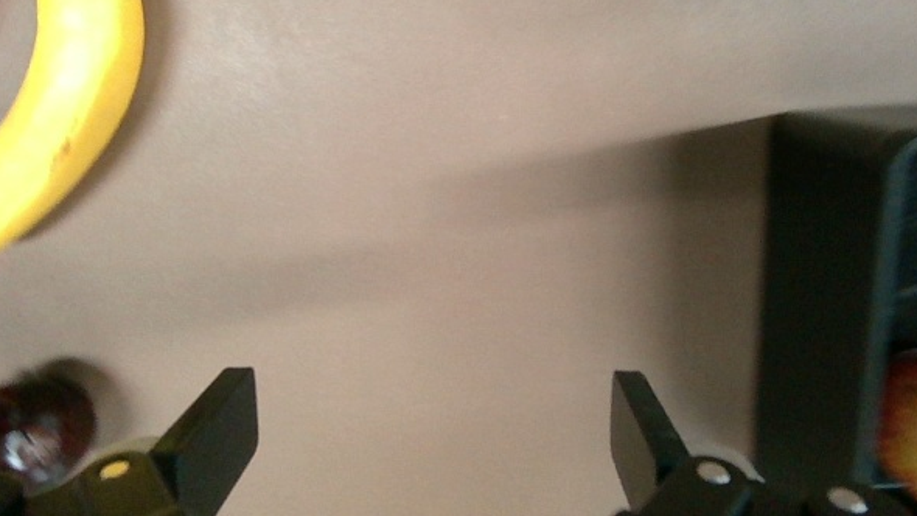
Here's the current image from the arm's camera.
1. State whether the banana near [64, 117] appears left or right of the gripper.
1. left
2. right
1. left
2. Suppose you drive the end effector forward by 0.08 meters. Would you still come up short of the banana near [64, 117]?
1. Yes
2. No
1. Yes
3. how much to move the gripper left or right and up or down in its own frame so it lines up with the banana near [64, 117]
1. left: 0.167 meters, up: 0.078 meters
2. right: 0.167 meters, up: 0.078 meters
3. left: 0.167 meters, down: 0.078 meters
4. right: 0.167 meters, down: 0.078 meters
1. left: 0.167 meters, up: 0.078 meters
